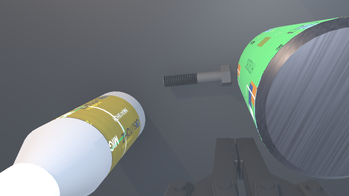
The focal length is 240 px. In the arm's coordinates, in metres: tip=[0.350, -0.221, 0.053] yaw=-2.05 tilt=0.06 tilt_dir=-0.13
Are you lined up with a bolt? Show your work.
Bolt: pixel (200, 77)
Going straight down, the gripper lands at: (226, 96)
Gap right in the picture ≈ -0.023 m
Gap up in the picture ≈ 0.020 m
Picture right, in the arm's axes = (cos(yaw), sin(yaw)) = (cos(-2.05), sin(-2.05)) = (-0.461, -0.887)
Picture up, in the arm's axes = (-sin(yaw), cos(yaw)) = (0.887, -0.461)
Move = gap right * picture right + gap up * picture up = -0.023 * (-0.461, -0.887) + 0.020 * (0.887, -0.461) = (0.028, 0.011) m
New position = tip + move = (0.350, -0.221) + (0.028, 0.011) = (0.378, -0.210) m
Length of the move = sqrt(0.028^2 + 0.011^2) = 0.030 m
Lined up (within 0.02 m)? 0.030 >= 0.02, so no
